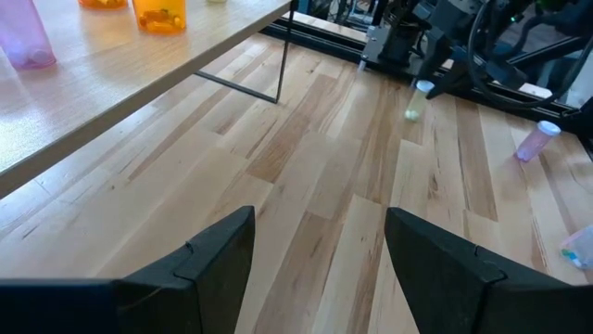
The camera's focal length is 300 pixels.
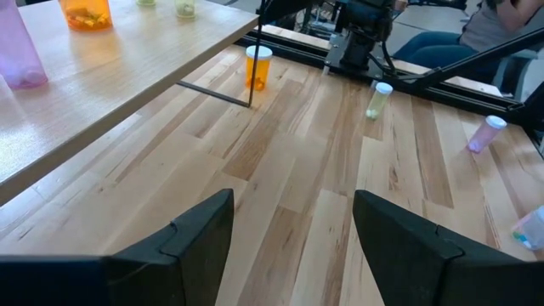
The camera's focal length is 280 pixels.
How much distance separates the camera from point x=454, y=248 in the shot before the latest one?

Somewhere near 7.4 cm.

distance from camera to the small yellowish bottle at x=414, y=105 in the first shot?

Estimated at 48.5 cm.

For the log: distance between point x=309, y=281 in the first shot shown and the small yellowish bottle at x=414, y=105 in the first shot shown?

Around 34.6 cm.

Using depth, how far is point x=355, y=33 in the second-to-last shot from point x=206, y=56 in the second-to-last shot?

They're about 54.5 cm apart.

